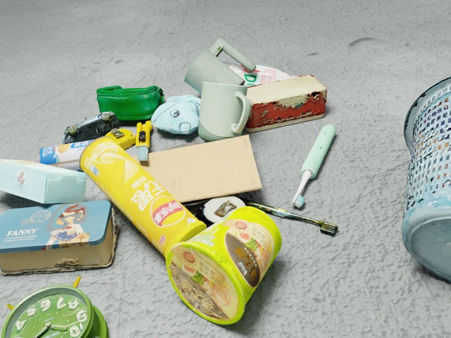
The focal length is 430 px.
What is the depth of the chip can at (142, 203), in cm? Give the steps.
Edge pixels: (89, 144), (186, 240)
Real size across the view ≈ 19.8 cm
Size in the image = √((186 − 89)² + (240 − 144)²) = 136 px
Depth = focal length × real size ÷ size in the image = 430 × 19.8 ÷ 136 = 62.6 cm
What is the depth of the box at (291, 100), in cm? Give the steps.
Edge pixels: (251, 109), (327, 93)
Real size across the view ≈ 15.5 cm
Size in the image = √((327 − 251)² + (109 − 93)²) = 78 px
Depth = focal length × real size ÷ size in the image = 430 × 15.5 ÷ 78 = 85.4 cm
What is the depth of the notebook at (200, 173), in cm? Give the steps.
Edge pixels: (142, 167), (252, 147)
Real size across the view ≈ 18.3 cm
Size in the image = √((252 − 142)² + (167 − 147)²) = 112 px
Depth = focal length × real size ÷ size in the image = 430 × 18.3 ÷ 112 = 70.3 cm
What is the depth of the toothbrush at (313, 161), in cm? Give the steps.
Edge pixels: (330, 123), (293, 205)
Real size across the view ≈ 15.1 cm
Size in the image = √((330 − 293)² + (205 − 123)²) = 90 px
Depth = focal length × real size ÷ size in the image = 430 × 15.1 ÷ 90 = 72.1 cm
